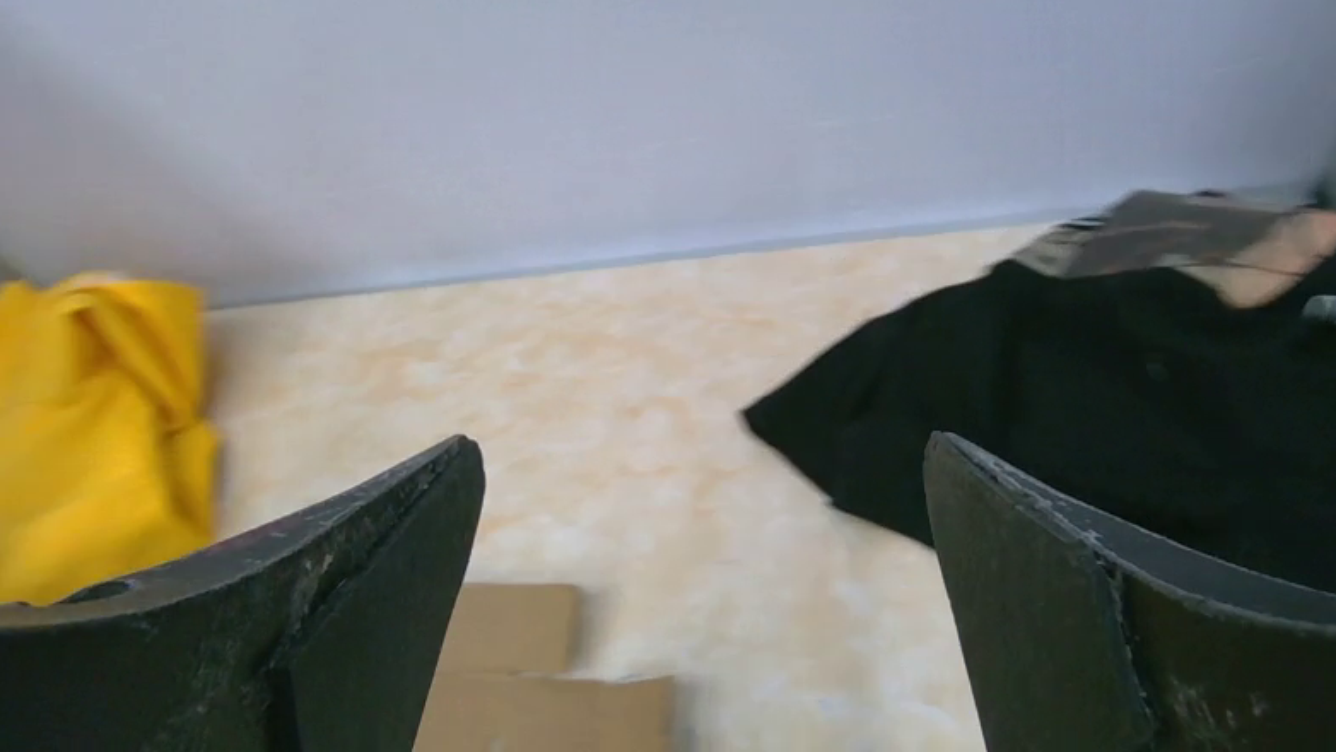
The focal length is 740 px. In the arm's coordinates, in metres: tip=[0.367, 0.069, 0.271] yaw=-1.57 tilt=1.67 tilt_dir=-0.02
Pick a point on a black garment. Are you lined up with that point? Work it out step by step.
Black garment: pixel (1237, 426)
Going straight down, the gripper lands: below the picture
Error right in the picture ≈ 0.209 m
Error up in the picture ≈ 0.126 m
Picture right, in the arm's axes = (cos(yaw), sin(yaw)) = (cos(-1.57), sin(-1.57)) = (0.001, -1.000)
Picture up, in the arm's axes = (-sin(yaw), cos(yaw)) = (1.000, 0.001)
Move = error right × picture right + error up × picture up = 0.209 × (0.001, -1.000) + 0.126 × (1.000, 0.001) = (0.126, -0.209) m
Goal = tip + move = (0.367, 0.069) + (0.126, -0.209) = (0.493, -0.140) m
Length of the move = √(0.126² + (-0.209)²) = 0.244 m
Lined up (within 0.02 m)? 0.244 ≥ 0.02, so no
